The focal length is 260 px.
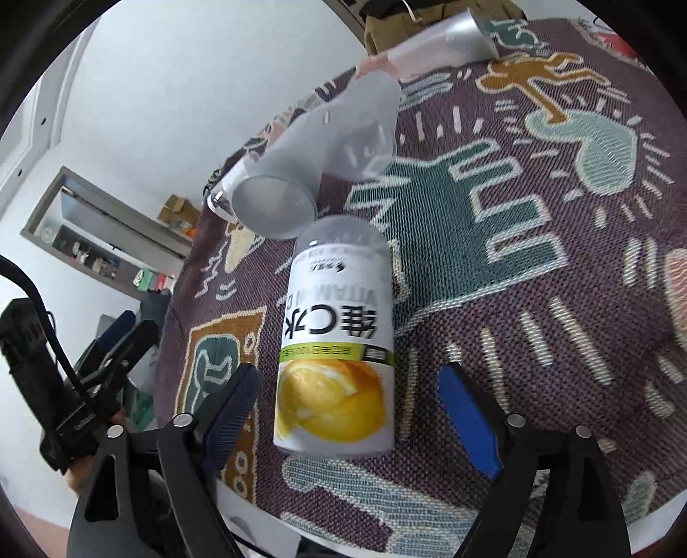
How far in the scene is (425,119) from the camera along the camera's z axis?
8.74 inches

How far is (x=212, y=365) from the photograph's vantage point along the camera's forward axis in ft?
0.878

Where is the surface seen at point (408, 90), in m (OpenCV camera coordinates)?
(0.081, -0.271, 0.266)

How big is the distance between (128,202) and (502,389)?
3.178 meters

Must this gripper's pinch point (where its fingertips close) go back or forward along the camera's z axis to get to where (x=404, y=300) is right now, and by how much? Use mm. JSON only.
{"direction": "forward", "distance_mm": 35}

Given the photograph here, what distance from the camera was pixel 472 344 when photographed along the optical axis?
0.129 meters

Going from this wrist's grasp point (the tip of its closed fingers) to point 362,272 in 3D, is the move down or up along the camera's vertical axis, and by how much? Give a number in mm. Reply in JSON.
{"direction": "up", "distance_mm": 48}

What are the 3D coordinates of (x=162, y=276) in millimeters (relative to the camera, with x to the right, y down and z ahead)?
(-2463, -263, 2892)

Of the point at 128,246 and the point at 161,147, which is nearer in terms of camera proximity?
the point at 161,147

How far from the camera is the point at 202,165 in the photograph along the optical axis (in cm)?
174.4

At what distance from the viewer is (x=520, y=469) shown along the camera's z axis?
0.043 m

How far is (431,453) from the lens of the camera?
0.117 metres

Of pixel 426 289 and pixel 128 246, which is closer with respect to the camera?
pixel 426 289

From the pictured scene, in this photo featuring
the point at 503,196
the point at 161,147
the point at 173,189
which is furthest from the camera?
the point at 173,189

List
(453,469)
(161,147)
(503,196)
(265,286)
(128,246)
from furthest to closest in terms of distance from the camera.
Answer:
(128,246) → (161,147) → (265,286) → (503,196) → (453,469)

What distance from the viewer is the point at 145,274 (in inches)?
107.03

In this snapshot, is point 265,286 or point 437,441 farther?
point 265,286

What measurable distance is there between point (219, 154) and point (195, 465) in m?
2.209

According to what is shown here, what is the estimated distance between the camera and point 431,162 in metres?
0.195

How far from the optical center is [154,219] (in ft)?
6.964

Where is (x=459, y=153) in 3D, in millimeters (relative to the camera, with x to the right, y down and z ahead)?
(92, -117, 181)

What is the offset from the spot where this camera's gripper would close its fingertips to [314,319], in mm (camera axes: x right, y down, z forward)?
(-16, -25, -6)

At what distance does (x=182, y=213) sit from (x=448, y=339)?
2.633 meters

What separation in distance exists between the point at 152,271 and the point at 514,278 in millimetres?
3785

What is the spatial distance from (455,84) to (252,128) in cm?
177.3

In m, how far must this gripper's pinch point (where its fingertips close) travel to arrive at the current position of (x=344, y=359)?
0.018

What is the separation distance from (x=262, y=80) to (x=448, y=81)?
157.5 cm
